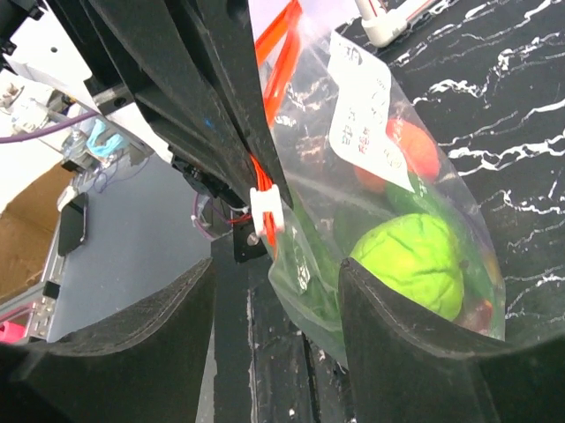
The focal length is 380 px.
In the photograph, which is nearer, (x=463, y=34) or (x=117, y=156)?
(x=463, y=34)

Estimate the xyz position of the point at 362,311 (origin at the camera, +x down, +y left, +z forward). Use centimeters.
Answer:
(2.8, -2.2, 10.6)

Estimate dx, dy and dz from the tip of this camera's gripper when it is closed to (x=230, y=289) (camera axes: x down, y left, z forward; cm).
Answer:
(7.9, 6.4, 34.0)

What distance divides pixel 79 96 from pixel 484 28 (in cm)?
48.4

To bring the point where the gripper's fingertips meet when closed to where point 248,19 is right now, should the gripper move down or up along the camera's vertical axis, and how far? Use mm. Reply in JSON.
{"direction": "up", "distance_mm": 87}

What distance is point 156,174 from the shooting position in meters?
0.74

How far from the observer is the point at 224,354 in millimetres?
443

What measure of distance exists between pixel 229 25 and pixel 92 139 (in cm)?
75.1

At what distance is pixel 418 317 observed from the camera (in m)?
0.09

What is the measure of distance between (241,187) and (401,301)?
8.4 centimetres

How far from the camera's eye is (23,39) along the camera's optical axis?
38.6 centimetres

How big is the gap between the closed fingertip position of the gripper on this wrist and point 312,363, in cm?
27.1

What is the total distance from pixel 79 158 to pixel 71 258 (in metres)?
0.25

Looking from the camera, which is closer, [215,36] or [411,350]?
[411,350]

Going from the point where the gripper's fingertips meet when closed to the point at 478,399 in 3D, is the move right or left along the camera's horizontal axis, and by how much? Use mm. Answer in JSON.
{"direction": "right", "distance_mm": 28}

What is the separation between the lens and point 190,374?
107 millimetres

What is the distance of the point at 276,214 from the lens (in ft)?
0.50

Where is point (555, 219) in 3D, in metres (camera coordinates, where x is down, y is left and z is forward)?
(0.007, -0.235, 0.326)

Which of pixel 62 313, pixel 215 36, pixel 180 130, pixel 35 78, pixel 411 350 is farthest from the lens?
pixel 62 313

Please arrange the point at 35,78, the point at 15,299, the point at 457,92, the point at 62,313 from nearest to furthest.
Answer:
the point at 35,78
the point at 457,92
the point at 62,313
the point at 15,299

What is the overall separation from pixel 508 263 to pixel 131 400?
0.34 m

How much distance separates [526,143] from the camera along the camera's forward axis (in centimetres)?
37.3

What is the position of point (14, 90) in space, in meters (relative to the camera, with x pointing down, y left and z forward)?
(-0.378, 0.835, 1.182)

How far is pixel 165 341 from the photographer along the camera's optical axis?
0.08 meters

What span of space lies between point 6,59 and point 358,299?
45.2 centimetres

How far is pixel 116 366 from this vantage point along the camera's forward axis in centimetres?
6.0

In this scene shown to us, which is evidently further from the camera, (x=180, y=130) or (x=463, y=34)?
(x=463, y=34)
